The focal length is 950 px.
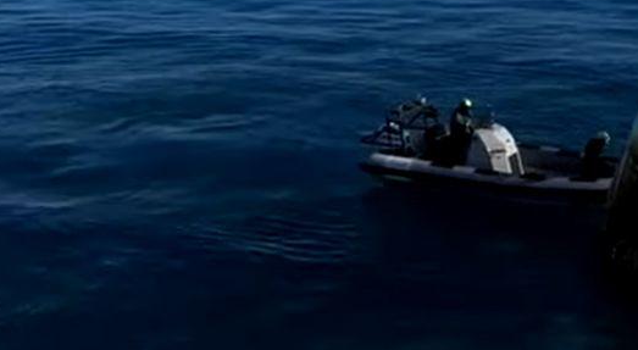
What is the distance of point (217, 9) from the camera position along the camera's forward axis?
62.9 meters

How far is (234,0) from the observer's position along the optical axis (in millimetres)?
65965

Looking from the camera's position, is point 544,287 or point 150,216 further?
point 150,216

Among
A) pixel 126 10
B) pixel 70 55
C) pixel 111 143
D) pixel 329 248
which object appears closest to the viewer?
pixel 329 248

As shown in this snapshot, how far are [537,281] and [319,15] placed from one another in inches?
1473

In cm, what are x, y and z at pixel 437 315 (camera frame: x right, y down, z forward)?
(311, 366, 2485)

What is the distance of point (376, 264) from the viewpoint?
2775 cm

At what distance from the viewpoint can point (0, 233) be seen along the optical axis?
30380 mm

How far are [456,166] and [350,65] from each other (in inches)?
721

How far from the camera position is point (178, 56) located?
166 feet

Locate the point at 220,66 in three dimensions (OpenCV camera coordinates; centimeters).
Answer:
(-493, -552, 4847)

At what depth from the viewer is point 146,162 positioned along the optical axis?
35.7m

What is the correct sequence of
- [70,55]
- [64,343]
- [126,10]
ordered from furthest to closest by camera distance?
[126,10]
[70,55]
[64,343]

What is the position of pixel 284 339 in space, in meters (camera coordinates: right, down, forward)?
(-0.80, 4.05, 24.00)

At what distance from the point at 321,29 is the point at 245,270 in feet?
101

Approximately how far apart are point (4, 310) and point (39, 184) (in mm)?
8831

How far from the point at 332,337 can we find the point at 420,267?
456 centimetres

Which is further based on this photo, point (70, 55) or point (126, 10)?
point (126, 10)

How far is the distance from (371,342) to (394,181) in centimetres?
909

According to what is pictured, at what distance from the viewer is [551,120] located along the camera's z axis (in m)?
38.9

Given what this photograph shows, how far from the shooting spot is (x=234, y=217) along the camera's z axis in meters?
31.0

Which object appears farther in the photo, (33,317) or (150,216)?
(150,216)

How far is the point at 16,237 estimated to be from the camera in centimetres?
3010
